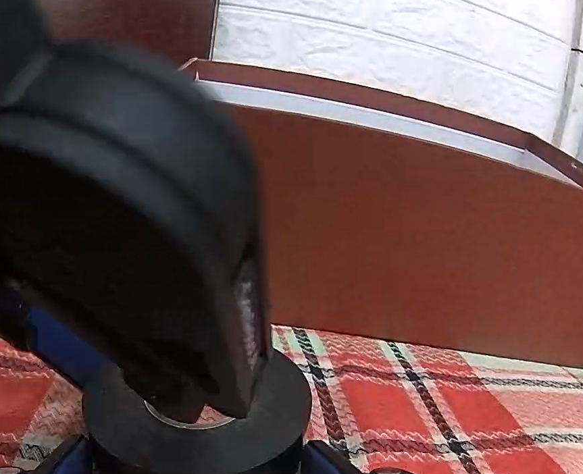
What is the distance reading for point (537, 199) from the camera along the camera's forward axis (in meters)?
0.217

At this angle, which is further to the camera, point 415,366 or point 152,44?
point 152,44

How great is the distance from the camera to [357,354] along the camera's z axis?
0.749 ft

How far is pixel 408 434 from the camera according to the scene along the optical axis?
175 mm

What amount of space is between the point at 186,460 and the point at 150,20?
494 mm

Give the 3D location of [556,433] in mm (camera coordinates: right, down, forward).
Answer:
(124, 81, 190)

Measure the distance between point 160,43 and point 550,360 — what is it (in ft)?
1.540

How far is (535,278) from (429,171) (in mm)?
86

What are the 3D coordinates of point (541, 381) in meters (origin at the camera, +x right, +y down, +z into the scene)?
(0.139, 0.070, 0.239)

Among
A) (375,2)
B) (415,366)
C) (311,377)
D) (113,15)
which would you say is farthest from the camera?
(375,2)

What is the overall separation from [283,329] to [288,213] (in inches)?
2.33

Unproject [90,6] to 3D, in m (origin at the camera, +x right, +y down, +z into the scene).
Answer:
(-0.203, -0.262, 0.474)

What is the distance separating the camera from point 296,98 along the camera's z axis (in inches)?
14.53

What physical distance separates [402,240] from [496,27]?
0.506m

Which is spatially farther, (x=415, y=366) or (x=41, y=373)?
(x=415, y=366)

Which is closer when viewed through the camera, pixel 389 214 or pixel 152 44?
pixel 389 214

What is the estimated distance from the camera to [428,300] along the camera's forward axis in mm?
240

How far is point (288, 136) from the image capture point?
0.201 m

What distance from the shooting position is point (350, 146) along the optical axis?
0.668 feet

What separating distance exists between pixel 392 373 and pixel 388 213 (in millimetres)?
71

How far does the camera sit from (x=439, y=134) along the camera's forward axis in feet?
1.271

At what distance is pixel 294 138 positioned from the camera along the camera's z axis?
201 mm

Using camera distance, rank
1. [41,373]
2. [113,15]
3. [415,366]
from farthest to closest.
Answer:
[113,15] → [415,366] → [41,373]
